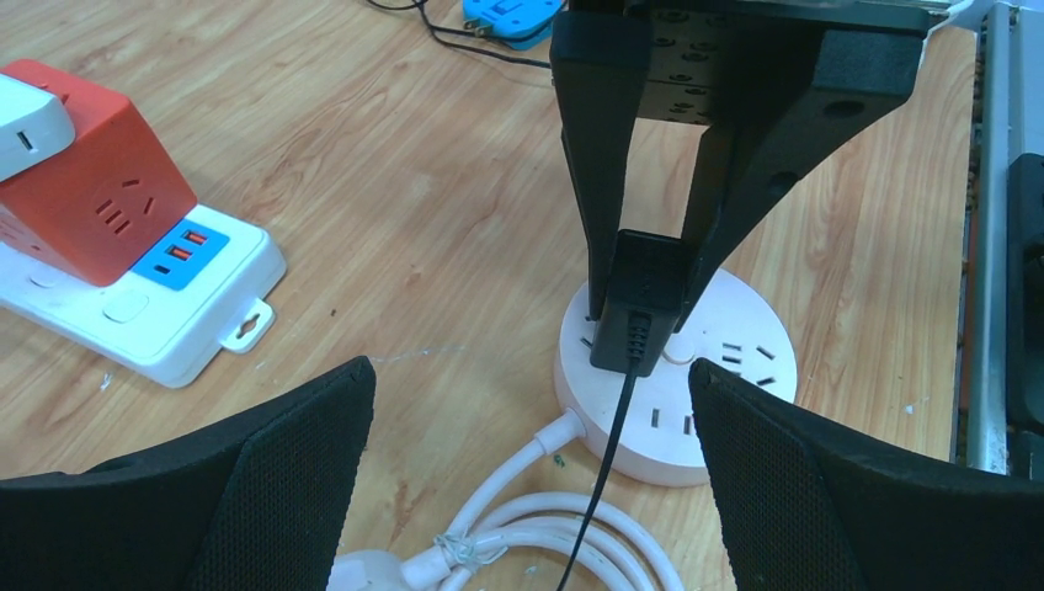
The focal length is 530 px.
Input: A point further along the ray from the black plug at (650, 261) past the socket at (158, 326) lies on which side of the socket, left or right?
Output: left
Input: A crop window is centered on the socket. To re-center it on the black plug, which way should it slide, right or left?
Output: right
